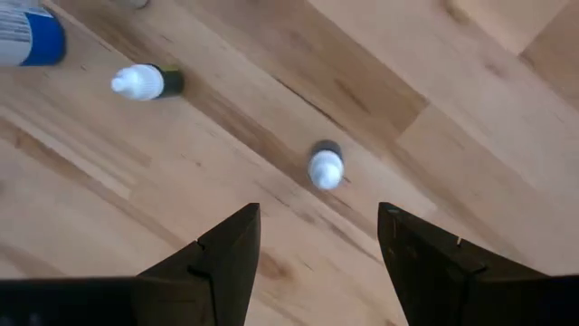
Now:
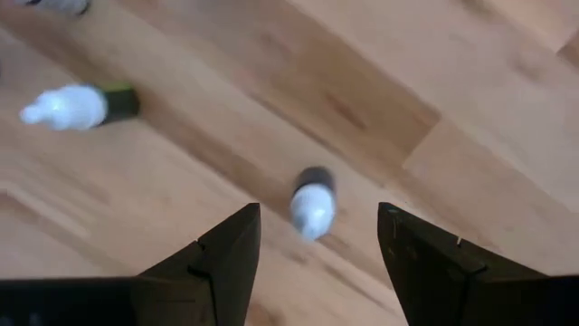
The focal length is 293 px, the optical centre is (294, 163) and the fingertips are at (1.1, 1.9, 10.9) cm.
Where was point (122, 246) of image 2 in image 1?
[158, 206]
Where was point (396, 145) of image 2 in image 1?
[392, 123]
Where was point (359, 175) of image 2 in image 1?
[361, 148]
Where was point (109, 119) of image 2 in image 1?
[162, 93]
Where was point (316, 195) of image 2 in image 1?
[325, 164]
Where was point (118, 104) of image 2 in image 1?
[172, 82]
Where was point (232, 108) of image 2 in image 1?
[261, 89]
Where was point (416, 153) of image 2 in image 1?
[407, 132]
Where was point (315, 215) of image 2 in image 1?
[324, 181]
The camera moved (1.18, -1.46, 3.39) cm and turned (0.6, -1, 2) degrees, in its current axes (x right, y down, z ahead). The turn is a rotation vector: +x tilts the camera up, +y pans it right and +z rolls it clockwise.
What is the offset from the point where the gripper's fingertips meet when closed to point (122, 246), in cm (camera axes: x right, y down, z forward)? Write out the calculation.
In image 1: (158, 206)
Lens distortion: small
With the camera's turn undone = (158, 206) rotated by (-0.6, 1, -2) degrees = (166, 213)
Disparity in x = 166 - 122 = 44 px
Pixels from centre = 166 - 294 = -128 px
Depth = (focal length * move right - pixels from centre * move ahead) / disparity = (293 * 1.18 - (-128) * 3.39) / 44 = (345.74 - (-433.92)) / 44 = 779.66 / 44 = 17.7 cm
Right of the camera = (x - centre x) * depth / focal length = (122 - 294) * 17.7 / 293 = -10.4 cm
Down from the camera = (y - centre y) * depth / focal length = (246 - 163) * 17.7 / 293 = 5.0 cm
From the fingertips = (right, down, depth) - fingertips = (-10.4, 5.0, 17.7) - (1.1, 1.9, 10.9) = (-11.5, 3.1, 6.8) cm
Would closing now pinch that exact spot? no
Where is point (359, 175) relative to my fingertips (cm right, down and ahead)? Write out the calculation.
In image 1: (361, 148)
Lens distortion: small
With the camera's turn undone = (361, 148) rotated by (-0.6, 1, -2) degrees = (366, 149)
Disparity in y = 149 - 175 = -26 px
Pixels from centre = 149 - 163 = -14 px
Depth = (focal length * move down - pixels from centre * move ahead) / disparity = (293 * (-1.46) - (-14) * 3.39) / (-26) = (-427.78 - (-47.46)) / (-26) = -380.32 / (-26) = 14.6 cm
Right of the camera = (x - centre x) * depth / focal length = (359 - 294) * 14.6 / 293 = 3.2 cm
Down from the camera = (y - centre y) * depth / focal length = (175 - 163) * 14.6 / 293 = 0.6 cm
From the fingertips = (right, down, depth) - fingertips = (3.2, 0.6, 14.6) - (1.1, 1.9, 10.9) = (2.1, -1.3, 3.7) cm
Would closing now pinch that exact spot? no
